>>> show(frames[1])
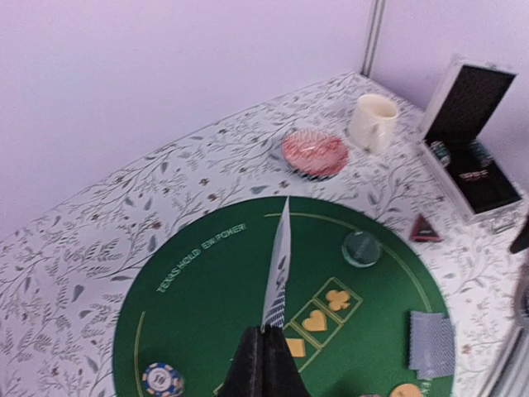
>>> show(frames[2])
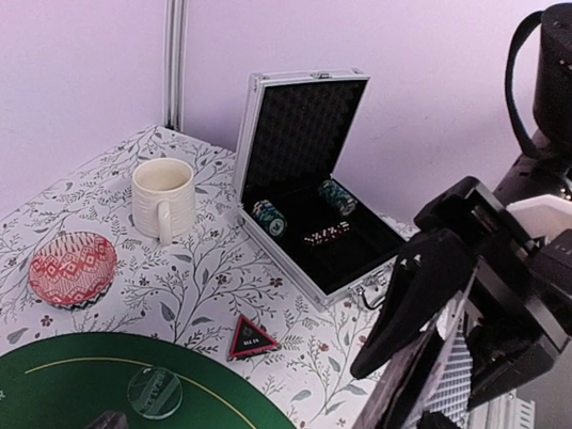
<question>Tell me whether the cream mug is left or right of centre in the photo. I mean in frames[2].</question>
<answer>left</answer>
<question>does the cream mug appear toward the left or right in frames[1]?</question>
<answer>right</answer>
